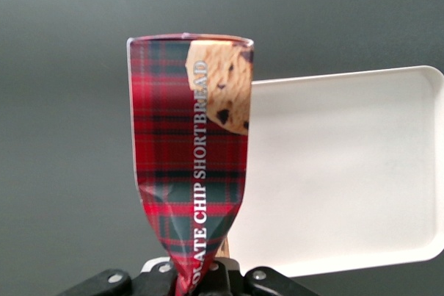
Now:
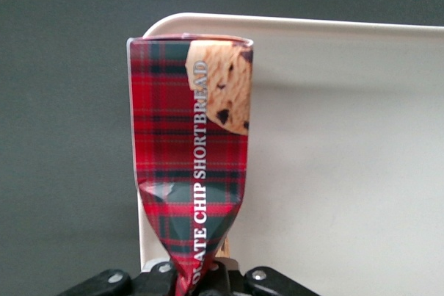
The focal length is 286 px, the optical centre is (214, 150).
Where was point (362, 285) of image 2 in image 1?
[308, 222]
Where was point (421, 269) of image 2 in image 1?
[341, 208]
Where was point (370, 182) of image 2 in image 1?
[295, 160]
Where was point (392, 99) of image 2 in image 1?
[296, 114]
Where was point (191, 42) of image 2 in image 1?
moved
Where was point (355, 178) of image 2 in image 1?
[286, 159]
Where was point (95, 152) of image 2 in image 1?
hidden
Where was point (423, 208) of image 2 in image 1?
[331, 171]
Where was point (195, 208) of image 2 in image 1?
moved
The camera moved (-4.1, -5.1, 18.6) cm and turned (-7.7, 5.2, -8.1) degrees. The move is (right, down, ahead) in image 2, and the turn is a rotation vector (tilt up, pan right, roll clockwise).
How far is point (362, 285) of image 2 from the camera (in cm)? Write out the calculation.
Match in image 1: (308, 222)
Lens distortion: small
Corrected for the turn = (308, 222) rotated by (7.7, -5.2, 8.1) degrees = (270, 191)
Parallax in y = 191 - 285 = -94 px
Pixels from centre = 191 - 150 = 41 px
Depth = (focal length * move down - pixels from centre * move ahead) / parallax = (286 * (-5.1) - 41 * 18.6) / (-94) = (-1458.6 - 762.6) / (-94) = -2221.2 / (-94) = 23.6 cm
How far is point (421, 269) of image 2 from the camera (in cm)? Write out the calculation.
Match in image 1: (341, 208)
Lens distortion: small
Corrected for the turn = (341, 208) rotated by (7.7, -5.2, 8.1) degrees = (303, 182)
Parallax in x = 303 - 421 = -118 px
Pixels from centre = 303 - 214 = 89 px
Depth = (focal length * move right - pixels from centre * move ahead) / parallax = (286 * (-4.1) - 89 * 18.6) / (-118) = (-1172.6 - 1655.4) / (-118) = -2828 / (-118) = 24.0 cm
